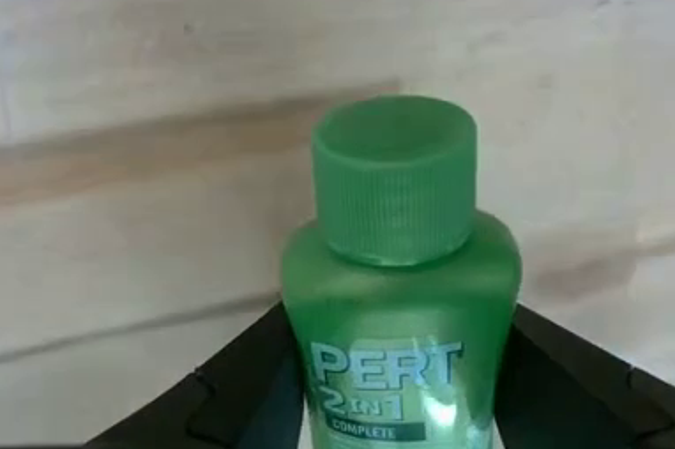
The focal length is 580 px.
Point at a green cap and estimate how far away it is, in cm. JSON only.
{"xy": [394, 140], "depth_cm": 8.2}
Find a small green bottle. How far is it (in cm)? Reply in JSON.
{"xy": [401, 267], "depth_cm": 8.3}
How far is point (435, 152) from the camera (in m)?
0.079
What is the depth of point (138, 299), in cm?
12.7
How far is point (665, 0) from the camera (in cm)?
13.1
